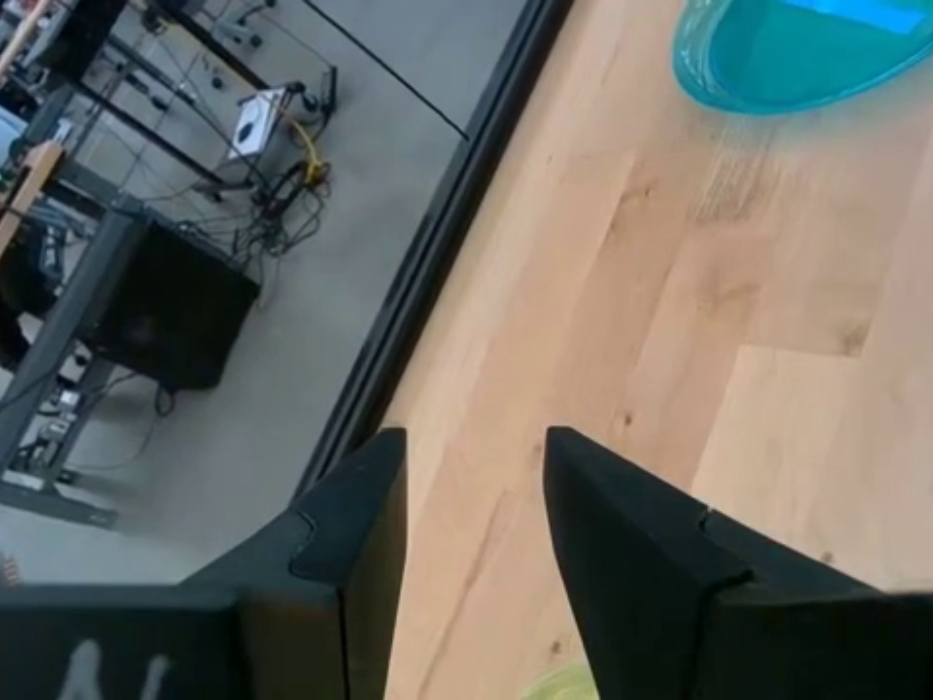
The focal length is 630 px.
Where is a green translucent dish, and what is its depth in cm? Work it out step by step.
Location: (776, 57)
Edge pixels: (675, 57), (924, 57)
Apparent size = 924 - 675 = 249 px
Real size ≈ 12.7 cm
Distance = focal length × real size / apparent size = 630 × 12.7 / 249 = 32.1 cm
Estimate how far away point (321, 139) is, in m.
2.776
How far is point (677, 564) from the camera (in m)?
0.063
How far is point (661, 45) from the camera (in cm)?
40.1
